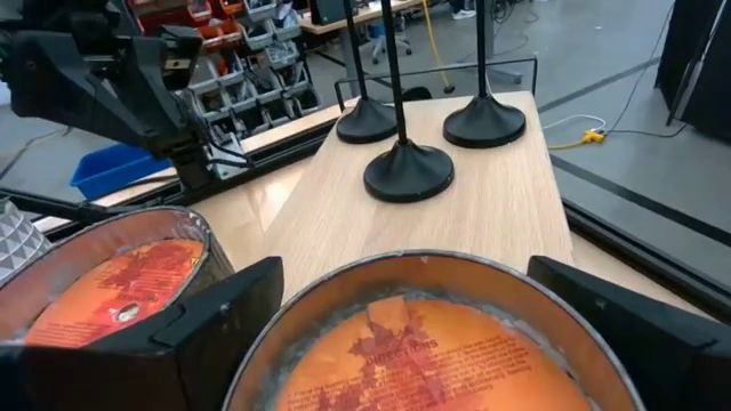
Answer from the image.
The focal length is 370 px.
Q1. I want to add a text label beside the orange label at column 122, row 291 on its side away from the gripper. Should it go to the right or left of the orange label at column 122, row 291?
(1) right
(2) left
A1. (2)

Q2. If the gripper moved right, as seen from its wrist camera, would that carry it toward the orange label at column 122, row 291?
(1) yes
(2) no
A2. (2)

